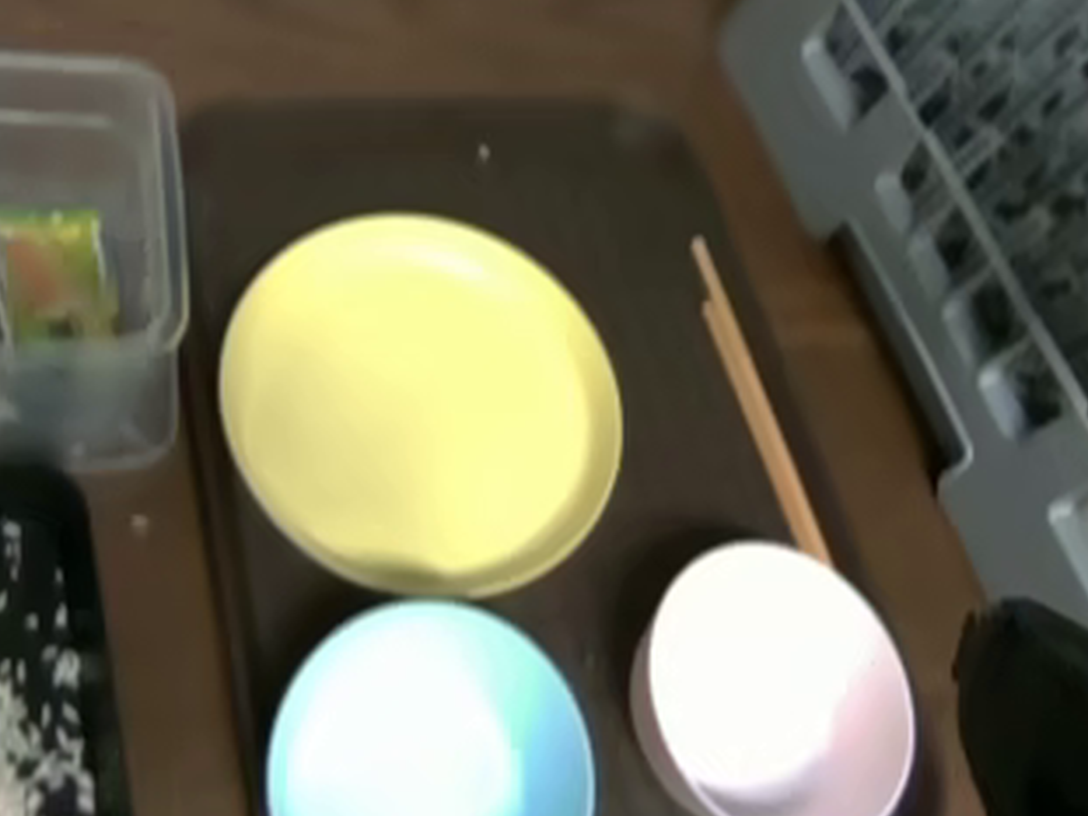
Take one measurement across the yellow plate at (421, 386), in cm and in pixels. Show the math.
True span ≈ 18.1 cm
Edges: (222, 404), (617, 404)
Span in the image = 617 - 222 = 395 px
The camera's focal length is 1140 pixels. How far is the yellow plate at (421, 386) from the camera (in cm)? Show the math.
Distance = focal length * true span / span in the image = 1140 * 18.1 / 395 = 52.2 cm
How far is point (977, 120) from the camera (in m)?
0.732
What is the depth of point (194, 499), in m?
0.470
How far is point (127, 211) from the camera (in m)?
0.495
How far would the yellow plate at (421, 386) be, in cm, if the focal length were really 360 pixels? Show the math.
Distance = focal length * true span / span in the image = 360 * 18.1 / 395 = 16.5 cm
